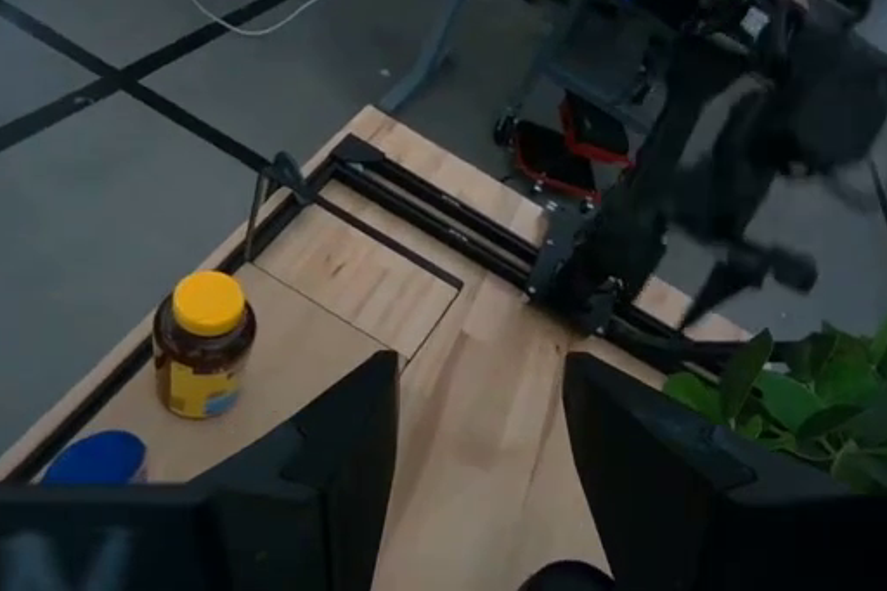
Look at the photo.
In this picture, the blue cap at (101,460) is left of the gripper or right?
left

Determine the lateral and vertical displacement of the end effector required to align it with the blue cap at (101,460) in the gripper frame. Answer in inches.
left by 8.7 / down by 6.5

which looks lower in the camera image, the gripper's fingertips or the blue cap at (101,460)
the blue cap at (101,460)

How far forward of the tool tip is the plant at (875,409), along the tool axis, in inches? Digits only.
4.1

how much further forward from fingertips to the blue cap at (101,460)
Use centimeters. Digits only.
19.1

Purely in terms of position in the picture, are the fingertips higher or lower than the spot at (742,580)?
higher

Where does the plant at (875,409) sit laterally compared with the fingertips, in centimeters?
right by 17.2

